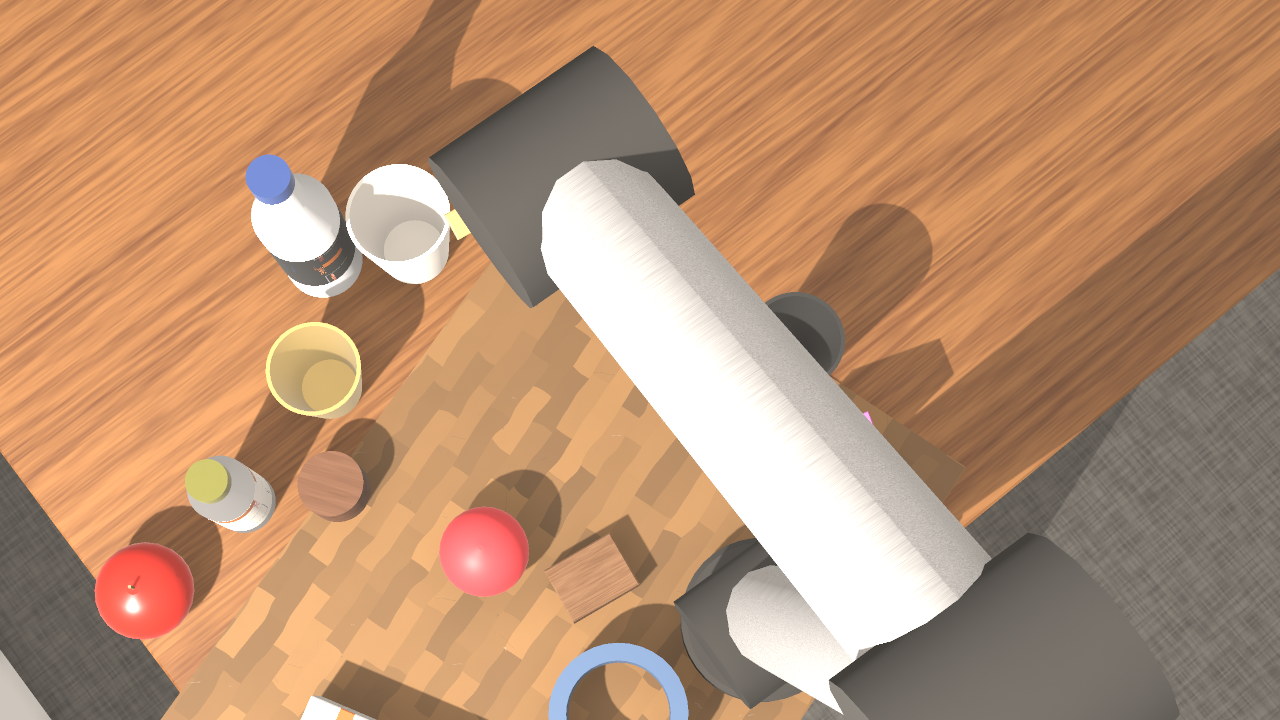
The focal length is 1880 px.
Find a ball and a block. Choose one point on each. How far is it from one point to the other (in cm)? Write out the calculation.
Ball: at (484, 551), depth ≈ 136.5 cm
Block: at (592, 578), depth ≈ 140.3 cm
Offset in the image plane ≈ 8.1 cm
Depth offset = 140.3 - 136.5 = 3.8 cm
Distance = √(offset in the image plane² + depth offset²) = √(8.1² + 3.8²) = 8.9 cm
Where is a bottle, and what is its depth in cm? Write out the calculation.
Position in the image: (230, 494)
Edge pixels: (215, 522), (243, 465)
Apparent size = √((243 - 215)² + (522 - 465)²) = 64 px
True size ≈ 4.5 cm
Depth = focal length × true size / apparent size = 1880 × 4.5 / 64 = 132.2 cm
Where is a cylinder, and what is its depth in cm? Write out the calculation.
Position in the image: (334, 486)
Edge pixels: (307, 461), (359, 512)
Apparent size = √((359 - 307)² + (512 - 461)²) = 73 px
True size ≈ 5.5 cm
Depth = focal length × true size / apparent size = 1880 × 5.5 / 73 = 141.6 cm
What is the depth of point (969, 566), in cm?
74.0
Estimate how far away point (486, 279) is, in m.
1.472
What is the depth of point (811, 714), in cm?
212.7
